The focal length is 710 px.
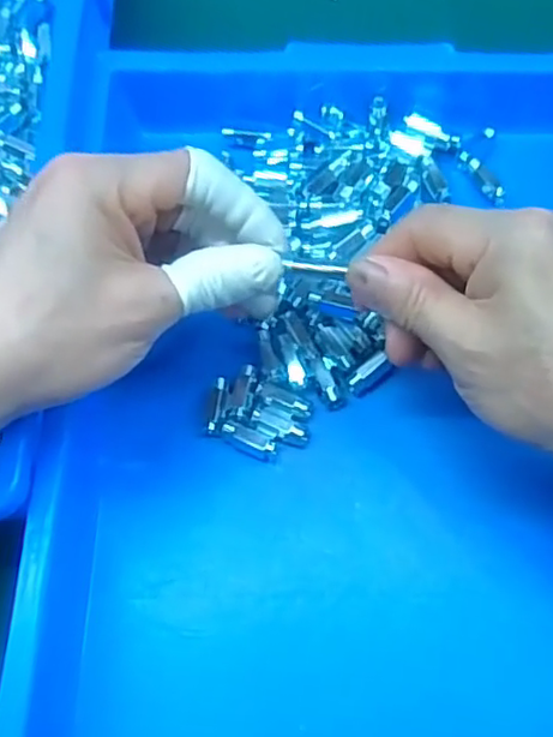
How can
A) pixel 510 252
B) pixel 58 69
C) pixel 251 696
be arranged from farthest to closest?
pixel 58 69 → pixel 251 696 → pixel 510 252

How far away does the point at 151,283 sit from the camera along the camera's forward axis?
28.0 cm

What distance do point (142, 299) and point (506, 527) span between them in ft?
0.616

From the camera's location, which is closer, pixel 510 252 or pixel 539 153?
pixel 510 252

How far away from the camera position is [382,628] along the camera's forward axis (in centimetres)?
31.1

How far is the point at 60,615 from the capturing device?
0.310 m

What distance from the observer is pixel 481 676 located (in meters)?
0.296

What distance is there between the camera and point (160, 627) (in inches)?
12.64

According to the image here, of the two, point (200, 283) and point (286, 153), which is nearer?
point (200, 283)

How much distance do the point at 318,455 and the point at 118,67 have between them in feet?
0.742

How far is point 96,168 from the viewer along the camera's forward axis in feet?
0.895

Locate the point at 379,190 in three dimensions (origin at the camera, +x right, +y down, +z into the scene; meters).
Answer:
(0.057, -0.090, 0.386)

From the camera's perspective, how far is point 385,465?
340mm

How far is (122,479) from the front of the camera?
13.97 inches

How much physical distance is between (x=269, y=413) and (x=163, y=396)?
5.3cm

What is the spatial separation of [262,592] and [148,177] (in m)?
0.180

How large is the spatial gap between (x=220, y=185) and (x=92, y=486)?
157mm

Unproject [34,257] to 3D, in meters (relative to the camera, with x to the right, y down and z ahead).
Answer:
(-0.079, -0.034, 0.266)

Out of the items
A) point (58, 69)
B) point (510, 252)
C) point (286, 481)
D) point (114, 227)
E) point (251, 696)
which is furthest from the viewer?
point (58, 69)

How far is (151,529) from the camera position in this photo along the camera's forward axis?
343mm

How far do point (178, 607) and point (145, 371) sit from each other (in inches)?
4.60

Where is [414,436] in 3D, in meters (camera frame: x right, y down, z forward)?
(0.068, 0.035, 0.342)

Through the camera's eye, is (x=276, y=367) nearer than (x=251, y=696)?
No
